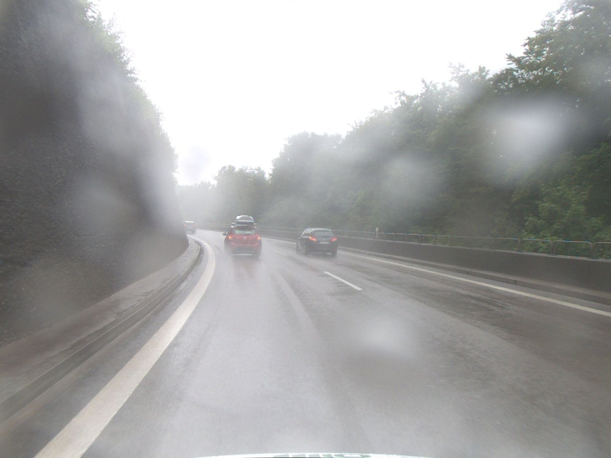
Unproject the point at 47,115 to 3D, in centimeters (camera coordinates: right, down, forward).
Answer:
(-434, -182, 1025)

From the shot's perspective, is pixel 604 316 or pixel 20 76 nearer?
pixel 20 76

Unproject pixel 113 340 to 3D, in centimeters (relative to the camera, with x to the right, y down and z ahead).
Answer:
(-256, 142, 820)

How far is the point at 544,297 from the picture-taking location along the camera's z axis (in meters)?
14.4

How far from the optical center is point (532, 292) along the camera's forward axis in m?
15.2

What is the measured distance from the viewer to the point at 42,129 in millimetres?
9875

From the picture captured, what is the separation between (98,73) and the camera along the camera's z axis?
53.9 feet

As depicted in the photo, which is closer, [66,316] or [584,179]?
[66,316]

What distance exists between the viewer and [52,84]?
11.3m

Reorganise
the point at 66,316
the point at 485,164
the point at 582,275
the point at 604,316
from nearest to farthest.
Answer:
the point at 66,316, the point at 604,316, the point at 582,275, the point at 485,164

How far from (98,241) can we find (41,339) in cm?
465

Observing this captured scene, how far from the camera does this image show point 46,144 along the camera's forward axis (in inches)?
390

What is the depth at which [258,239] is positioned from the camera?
28731 mm

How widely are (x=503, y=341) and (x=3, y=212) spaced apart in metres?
6.71

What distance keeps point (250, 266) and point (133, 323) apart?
760 inches

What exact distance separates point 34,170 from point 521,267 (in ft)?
49.5

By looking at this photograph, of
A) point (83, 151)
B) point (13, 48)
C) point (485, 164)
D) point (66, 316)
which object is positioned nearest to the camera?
point (66, 316)

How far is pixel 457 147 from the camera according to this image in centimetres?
4797

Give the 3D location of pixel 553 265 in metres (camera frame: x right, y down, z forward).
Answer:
(6.92, 0.97, 17.37)

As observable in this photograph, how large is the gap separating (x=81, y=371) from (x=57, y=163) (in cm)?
499

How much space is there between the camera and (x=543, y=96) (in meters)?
34.8

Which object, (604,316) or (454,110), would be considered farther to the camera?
(454,110)

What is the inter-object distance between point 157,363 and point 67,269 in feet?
10.7
